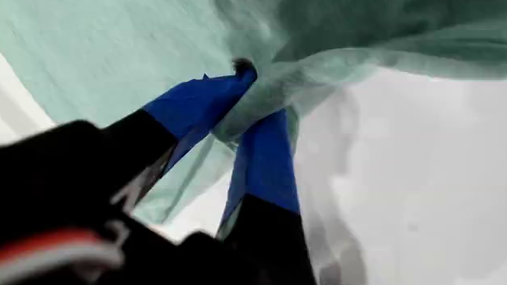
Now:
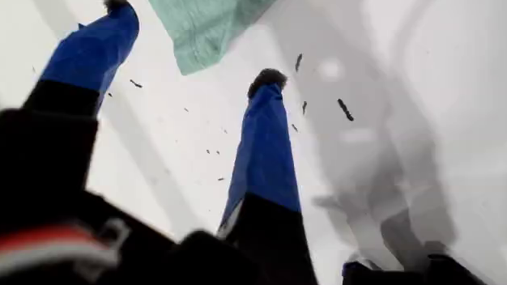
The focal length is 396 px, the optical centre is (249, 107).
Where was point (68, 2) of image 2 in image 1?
[8, 99]
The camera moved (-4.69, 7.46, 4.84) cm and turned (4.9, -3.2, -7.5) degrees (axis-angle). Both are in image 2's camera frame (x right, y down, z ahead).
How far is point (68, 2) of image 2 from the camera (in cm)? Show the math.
Match in image 1: (8, 99)
Lens distortion: small
Corrected for the turn = (8, 99) rotated by (-4.9, 3.2, 7.5) degrees = (38, 104)
Disparity in y = 104 - 2 = 102 px
Pixels from centre = 104 - 107 = -3 px
Depth = (focal length * move down - pixels from centre * move ahead) / disparity = (396 * 7.46 - (-3) * 4.84) / 102 = (2954.16 - (-14.52)) / 102 = 2968.68 / 102 = 29.1 cm
